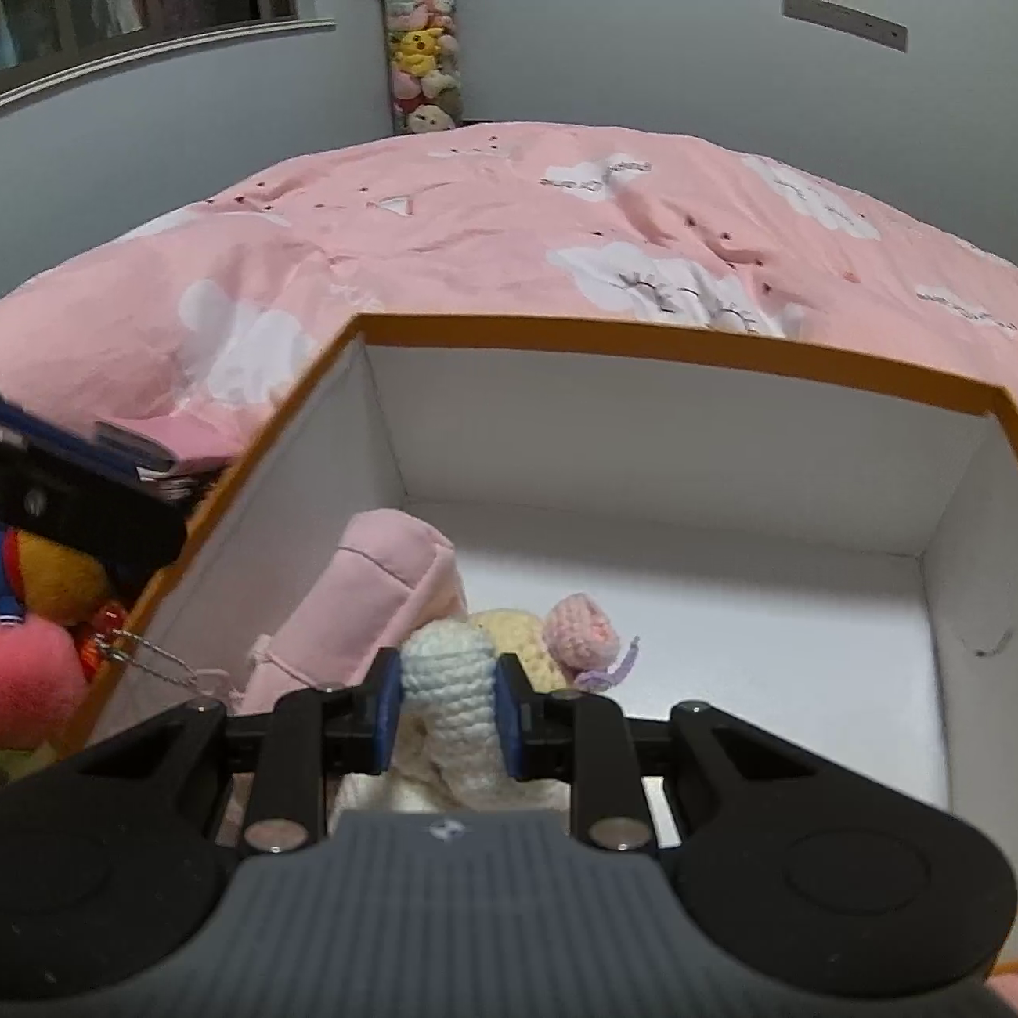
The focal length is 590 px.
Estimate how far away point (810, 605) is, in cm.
24.0
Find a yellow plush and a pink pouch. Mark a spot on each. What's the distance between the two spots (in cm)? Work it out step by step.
Yellow plush: pixel (514, 630), depth ≈ 17.5 cm
Pink pouch: pixel (391, 578), depth ≈ 16.9 cm
Offset in the image plane ≈ 4.0 cm
Depth offset = 17.5 − 16.9 = 0.6 cm
Straight-line distance = √(offset in the image plane² + depth offset²) = √(4.0² + 0.6²) = 4.0 cm
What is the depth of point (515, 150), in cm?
80.3
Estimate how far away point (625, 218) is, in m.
0.640
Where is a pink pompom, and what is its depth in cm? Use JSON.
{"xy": [18, 684], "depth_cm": 20.2}
